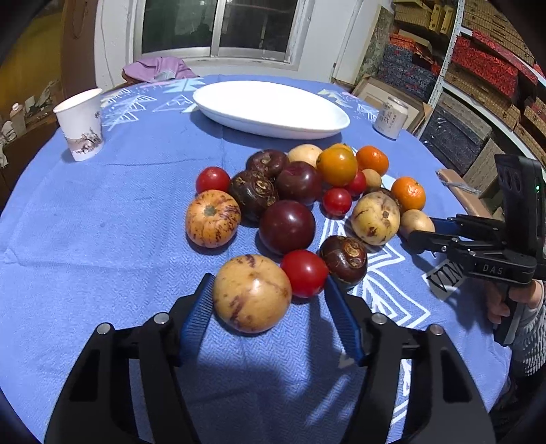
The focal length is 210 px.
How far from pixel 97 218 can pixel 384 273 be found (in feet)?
0.823

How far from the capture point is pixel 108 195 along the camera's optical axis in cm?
15.6

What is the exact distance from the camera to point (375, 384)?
0.039 metres

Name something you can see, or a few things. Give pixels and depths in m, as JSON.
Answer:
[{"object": "white oval dish", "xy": [270, 109], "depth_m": 0.332}]

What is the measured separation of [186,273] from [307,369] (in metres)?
0.097

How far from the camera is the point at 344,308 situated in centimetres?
8.1

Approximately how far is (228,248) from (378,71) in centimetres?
187.0

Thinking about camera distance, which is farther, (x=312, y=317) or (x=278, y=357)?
(x=312, y=317)

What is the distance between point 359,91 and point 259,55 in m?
0.790

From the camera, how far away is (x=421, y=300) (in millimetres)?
138

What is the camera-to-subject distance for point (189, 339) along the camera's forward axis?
6.8 cm

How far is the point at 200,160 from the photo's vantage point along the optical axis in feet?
0.690

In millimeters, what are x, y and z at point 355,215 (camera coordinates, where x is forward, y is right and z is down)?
(165, 71, -8)

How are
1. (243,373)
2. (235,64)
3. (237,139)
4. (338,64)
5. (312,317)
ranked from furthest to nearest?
(338,64) → (235,64) → (237,139) → (312,317) → (243,373)

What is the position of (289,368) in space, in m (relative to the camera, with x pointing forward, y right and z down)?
(0.100, 0.011, 0.082)

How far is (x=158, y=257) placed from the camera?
0.131 m

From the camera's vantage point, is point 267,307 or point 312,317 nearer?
point 267,307

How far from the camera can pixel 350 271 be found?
0.130 m
